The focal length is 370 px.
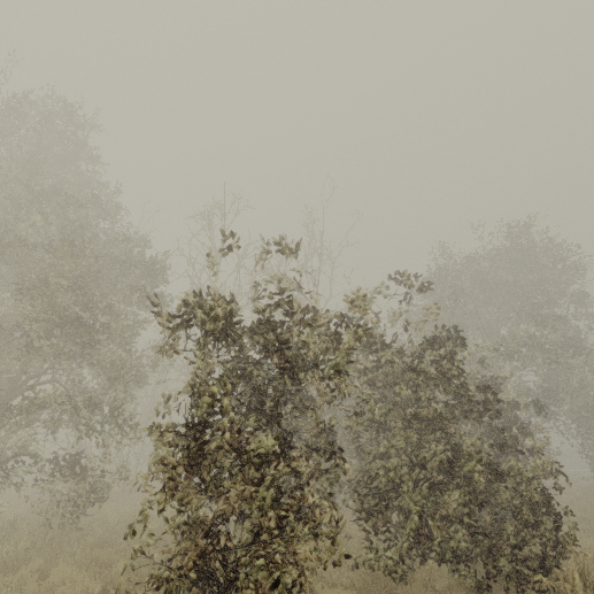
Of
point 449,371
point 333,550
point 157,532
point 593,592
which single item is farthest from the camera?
point 157,532

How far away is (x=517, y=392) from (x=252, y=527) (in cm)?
1552

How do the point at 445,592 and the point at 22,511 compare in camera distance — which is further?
the point at 22,511

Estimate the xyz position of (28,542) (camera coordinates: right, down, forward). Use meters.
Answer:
(-7.17, 6.53, 10.11)

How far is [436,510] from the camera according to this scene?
7675 millimetres

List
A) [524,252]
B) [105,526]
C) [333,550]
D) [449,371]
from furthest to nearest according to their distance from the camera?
[524,252] → [105,526] → [449,371] → [333,550]

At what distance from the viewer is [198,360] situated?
413 cm

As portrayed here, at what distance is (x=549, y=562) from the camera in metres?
6.47

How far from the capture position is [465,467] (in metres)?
7.02

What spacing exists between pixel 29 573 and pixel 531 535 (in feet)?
33.0

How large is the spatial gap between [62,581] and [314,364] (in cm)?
731

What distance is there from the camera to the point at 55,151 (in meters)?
15.3

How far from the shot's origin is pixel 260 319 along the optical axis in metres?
5.50

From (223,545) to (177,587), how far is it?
75cm

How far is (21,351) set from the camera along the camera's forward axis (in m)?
9.86

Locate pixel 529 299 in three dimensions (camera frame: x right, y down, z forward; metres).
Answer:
(11.37, 0.08, 18.18)

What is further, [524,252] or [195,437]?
[524,252]

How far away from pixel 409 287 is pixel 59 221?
1150 cm

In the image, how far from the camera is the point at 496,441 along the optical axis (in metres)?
10.1

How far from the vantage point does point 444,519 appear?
8435mm

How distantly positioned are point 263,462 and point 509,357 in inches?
594
